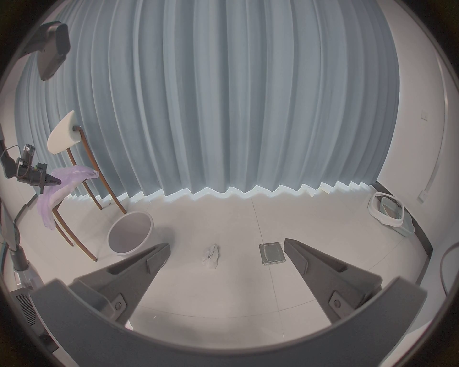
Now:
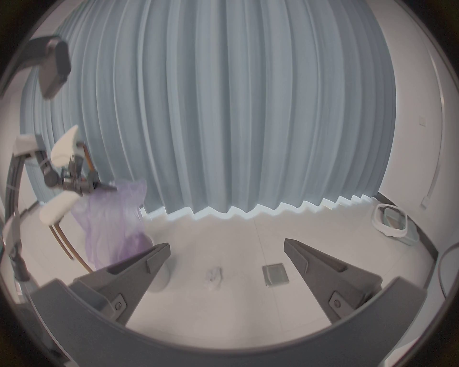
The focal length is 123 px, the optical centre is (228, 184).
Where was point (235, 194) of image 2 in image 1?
[233, 174]
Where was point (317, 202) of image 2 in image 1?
[315, 186]
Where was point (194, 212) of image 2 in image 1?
[193, 193]
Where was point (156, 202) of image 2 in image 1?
[154, 185]
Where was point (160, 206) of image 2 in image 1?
[158, 188]
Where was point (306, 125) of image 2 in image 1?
[306, 106]
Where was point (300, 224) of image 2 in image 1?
[298, 206]
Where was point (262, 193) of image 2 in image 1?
[260, 175]
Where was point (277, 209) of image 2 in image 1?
[275, 191]
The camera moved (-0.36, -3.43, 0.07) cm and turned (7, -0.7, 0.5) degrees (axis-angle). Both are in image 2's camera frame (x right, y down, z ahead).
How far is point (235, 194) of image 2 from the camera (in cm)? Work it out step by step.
In image 1: (233, 174)
Lens distortion: small
With the camera's turn undone = (233, 174) rotated by (-7, 0.7, -0.5) degrees = (234, 189)
Disparity in y = 189 - 194 = -5 px, too small to triangulate
Depth by eye ~ 87.6 cm
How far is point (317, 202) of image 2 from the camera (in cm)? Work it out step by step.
In image 1: (315, 186)
Lens distortion: too large to triangulate
Depth by eye ~ 84.4 cm
